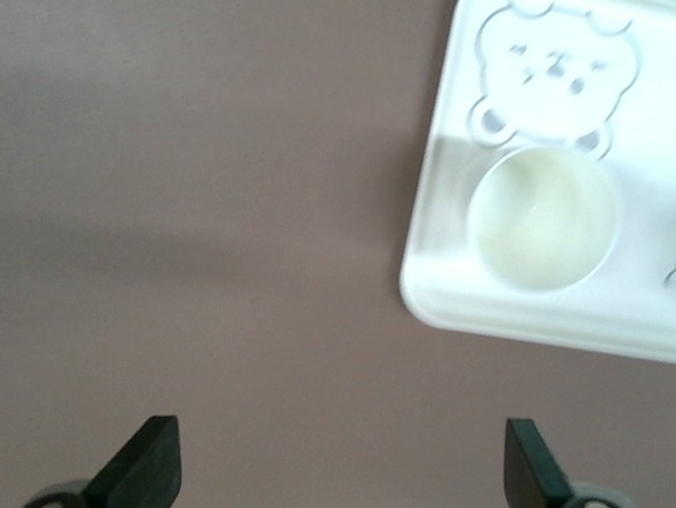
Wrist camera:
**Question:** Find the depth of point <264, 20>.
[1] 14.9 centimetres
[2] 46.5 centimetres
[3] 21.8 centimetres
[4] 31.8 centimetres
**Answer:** [4] 31.8 centimetres

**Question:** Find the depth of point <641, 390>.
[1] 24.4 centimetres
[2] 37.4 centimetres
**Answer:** [2] 37.4 centimetres

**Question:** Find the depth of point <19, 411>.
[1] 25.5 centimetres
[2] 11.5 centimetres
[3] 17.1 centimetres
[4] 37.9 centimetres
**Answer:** [4] 37.9 centimetres

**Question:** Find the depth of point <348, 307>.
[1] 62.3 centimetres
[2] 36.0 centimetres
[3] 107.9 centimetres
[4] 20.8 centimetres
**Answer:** [2] 36.0 centimetres

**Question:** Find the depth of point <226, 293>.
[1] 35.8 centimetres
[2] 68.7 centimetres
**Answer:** [1] 35.8 centimetres

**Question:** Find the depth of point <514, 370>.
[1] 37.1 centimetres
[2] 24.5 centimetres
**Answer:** [1] 37.1 centimetres

